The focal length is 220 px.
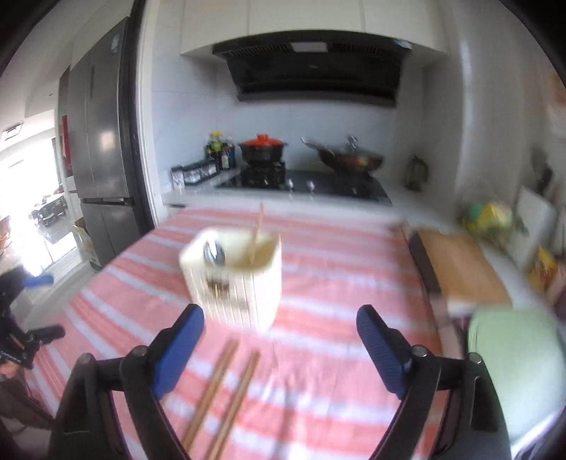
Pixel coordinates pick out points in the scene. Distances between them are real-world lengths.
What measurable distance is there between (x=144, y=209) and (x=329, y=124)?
3.502 ft

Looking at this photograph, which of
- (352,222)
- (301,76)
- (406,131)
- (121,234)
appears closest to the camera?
(352,222)

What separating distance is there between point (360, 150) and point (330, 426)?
3.080 ft

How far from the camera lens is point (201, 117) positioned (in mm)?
1039

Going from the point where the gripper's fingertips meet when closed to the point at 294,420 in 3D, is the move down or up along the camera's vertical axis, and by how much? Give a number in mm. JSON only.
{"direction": "down", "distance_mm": 198}

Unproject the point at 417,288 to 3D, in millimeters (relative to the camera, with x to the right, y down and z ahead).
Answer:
(325, 103, 429)

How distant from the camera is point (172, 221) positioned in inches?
29.22

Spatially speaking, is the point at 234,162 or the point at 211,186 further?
the point at 234,162

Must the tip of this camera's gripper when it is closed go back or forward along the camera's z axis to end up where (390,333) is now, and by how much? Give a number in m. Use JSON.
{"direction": "back", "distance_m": 0.050}

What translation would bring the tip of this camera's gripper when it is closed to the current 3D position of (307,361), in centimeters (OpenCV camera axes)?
(4.3, 14.7, 17.5)

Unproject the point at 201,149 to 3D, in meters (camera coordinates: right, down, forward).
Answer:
(-0.452, -0.551, 1.118)

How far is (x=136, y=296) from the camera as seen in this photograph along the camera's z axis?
41.4 centimetres

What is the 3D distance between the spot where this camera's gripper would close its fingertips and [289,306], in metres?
0.288

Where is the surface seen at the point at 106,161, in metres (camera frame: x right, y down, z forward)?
(-0.920, -0.441, 0.824)

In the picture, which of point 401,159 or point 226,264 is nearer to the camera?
point 226,264

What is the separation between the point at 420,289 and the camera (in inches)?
16.70

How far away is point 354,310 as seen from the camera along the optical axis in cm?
39.0

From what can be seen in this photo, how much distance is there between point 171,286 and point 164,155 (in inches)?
27.91

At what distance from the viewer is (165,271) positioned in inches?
19.39

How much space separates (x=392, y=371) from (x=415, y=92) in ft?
4.461

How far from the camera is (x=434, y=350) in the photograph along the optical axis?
0.927 feet

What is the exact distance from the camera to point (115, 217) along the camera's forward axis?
1.001m

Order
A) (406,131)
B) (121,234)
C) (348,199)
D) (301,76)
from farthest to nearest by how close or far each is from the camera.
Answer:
(121,234)
(406,131)
(301,76)
(348,199)

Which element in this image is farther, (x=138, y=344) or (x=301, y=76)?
(x=301, y=76)

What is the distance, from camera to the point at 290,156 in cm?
121.4

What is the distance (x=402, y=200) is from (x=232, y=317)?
81.5 centimetres

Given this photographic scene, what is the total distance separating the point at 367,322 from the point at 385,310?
346 millimetres
